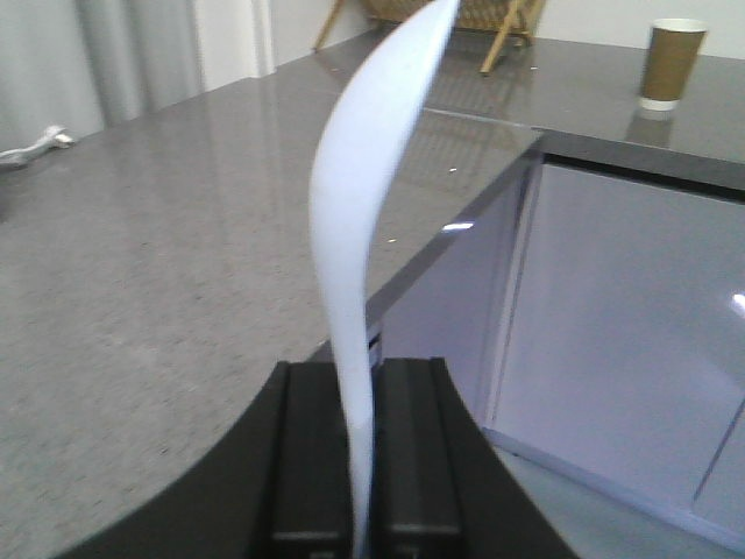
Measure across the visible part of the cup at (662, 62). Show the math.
Real span: about 7.0 cm
Endpoints: (646, 59), (691, 68)
Span in pixels = sqrt((691 - 646)^2 + (68 - 59)^2) = 46 px
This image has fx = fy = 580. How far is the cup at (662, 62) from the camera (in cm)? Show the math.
Distance = focal length * real span / span in pixels = 580 * 7.0 / 46 = 88.3 cm
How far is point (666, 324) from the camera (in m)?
0.97
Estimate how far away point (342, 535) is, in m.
0.08
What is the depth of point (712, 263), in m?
0.88
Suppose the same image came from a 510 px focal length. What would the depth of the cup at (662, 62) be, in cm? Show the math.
Distance = focal length * real span / span in pixels = 510 * 7.0 / 46 = 77.6 cm
